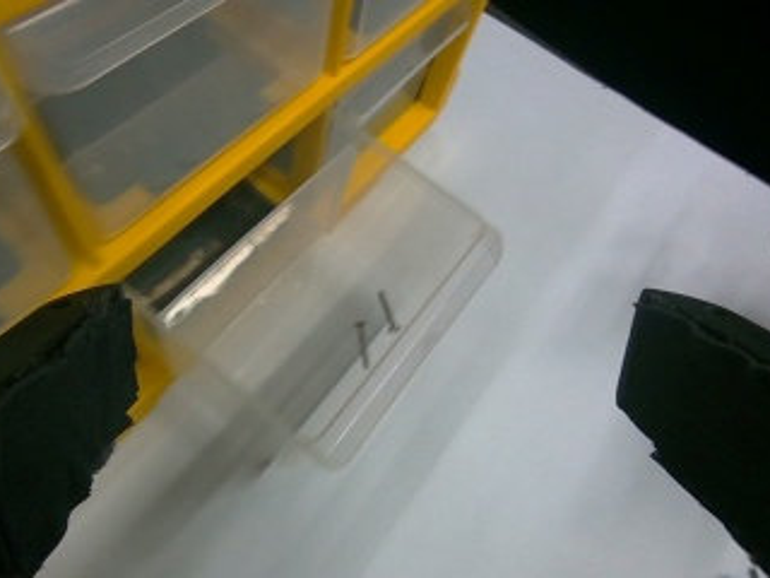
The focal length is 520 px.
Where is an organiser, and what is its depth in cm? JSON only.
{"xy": [304, 326], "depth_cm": 29.4}
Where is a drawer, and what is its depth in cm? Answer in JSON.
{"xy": [160, 75], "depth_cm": 14.0}
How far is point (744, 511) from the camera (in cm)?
7.0
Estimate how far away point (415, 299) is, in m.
0.311
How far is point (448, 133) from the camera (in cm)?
37.3
